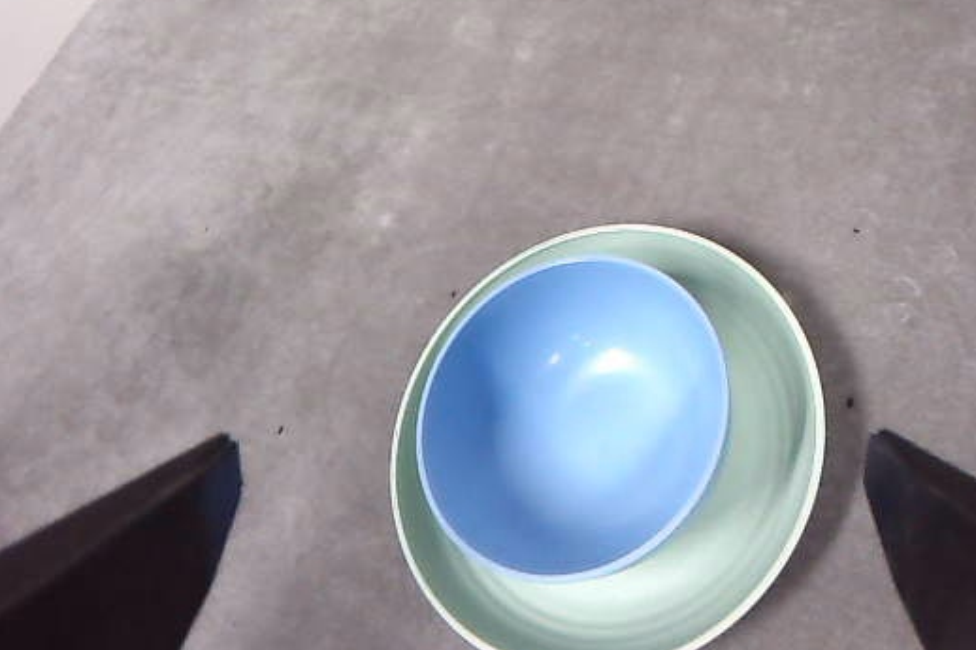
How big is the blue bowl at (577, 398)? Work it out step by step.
Actual size ~ 13.2 cm
Opposite edges: (572, 260), (572, 579)
Size in pixels = 579 - 260 = 319 px
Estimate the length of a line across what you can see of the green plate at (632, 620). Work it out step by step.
Actual size ~ 19.5 cm
Opposite edges: (442, 616), (771, 287)
Size in pixels = sqrt((771 - 442)**2 + (616 - 287)**2) = 465 px
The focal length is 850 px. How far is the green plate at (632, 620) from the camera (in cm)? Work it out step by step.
Distance = focal length * actual size / size in pixels = 850 * 19.5 / 465 = 35.6 cm
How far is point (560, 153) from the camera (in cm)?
48.3
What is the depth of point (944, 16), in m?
0.423
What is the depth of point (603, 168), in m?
0.465
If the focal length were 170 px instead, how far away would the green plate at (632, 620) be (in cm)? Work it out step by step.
Distance = focal length * actual size / size in pixels = 170 * 19.5 / 465 = 7.1 cm
